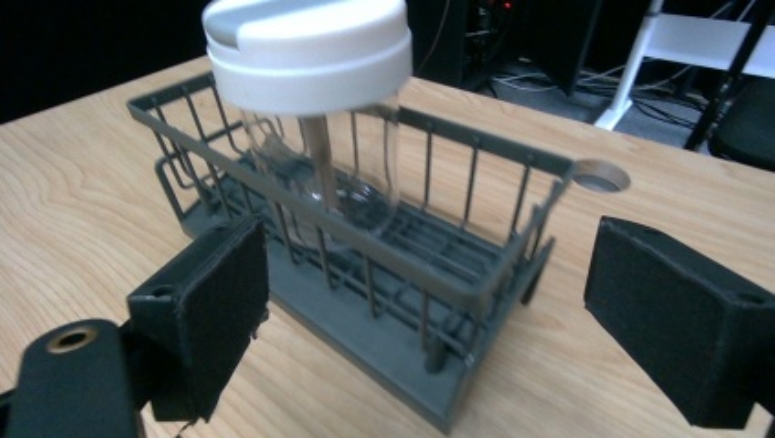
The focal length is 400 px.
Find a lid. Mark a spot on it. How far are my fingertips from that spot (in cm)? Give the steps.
Where the fingertips would meet: pixel (418, 241), depth ≈ 11.2 cm
Lid: pixel (311, 57), depth ≈ 13.4 cm
Forward = object depth - fingertip depth = 13.4 - 11.2 = 2.2 cm
Right of the fingertips ≈ -3.4 cm
Down from the fingertips ≈ -6.1 cm
Straight-line distance = √(forward² + right² + down²) = √(2.2² + (-3.4)² + (-6.1)²) = 7.3 cm
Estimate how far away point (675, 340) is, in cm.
6.9
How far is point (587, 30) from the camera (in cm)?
137.3
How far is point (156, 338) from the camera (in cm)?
6.2
